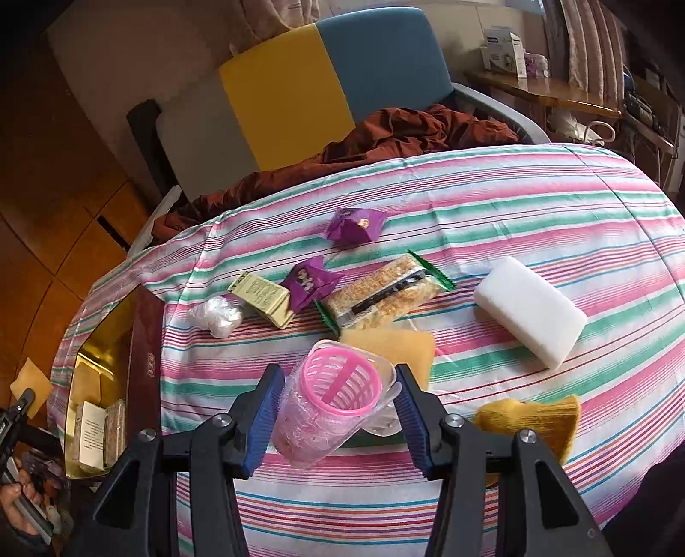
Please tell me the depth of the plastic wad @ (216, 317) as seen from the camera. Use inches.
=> 9.9
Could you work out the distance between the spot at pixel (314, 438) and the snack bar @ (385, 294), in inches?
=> 5.7
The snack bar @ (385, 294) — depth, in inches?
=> 8.6
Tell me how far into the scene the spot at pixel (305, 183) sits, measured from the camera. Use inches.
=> 16.5
